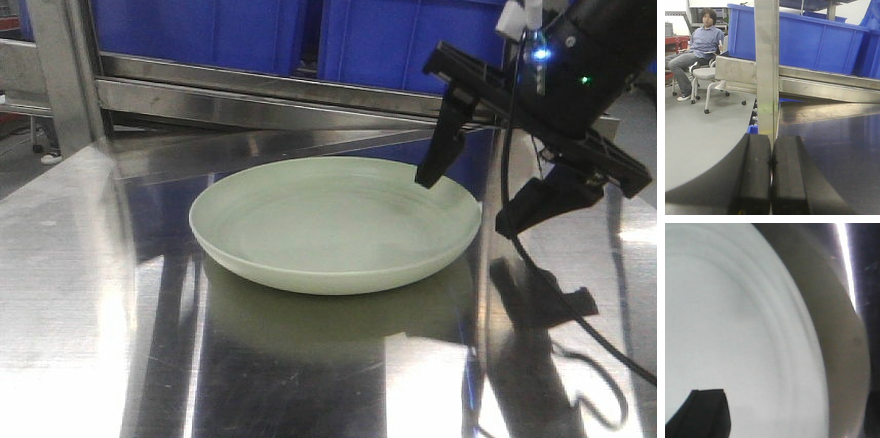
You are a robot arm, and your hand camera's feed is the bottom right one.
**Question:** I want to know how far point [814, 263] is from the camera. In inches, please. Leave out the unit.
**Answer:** 5.5

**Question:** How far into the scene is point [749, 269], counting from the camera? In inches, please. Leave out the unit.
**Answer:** 5.8

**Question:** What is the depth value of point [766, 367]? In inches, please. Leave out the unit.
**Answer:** 6.4

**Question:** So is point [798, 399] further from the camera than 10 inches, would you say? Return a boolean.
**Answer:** false

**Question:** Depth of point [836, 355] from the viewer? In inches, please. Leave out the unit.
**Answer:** 5.4

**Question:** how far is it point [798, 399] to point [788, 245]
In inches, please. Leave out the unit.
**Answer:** 2.9

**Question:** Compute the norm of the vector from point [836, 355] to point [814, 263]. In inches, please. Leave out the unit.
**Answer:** 1.7

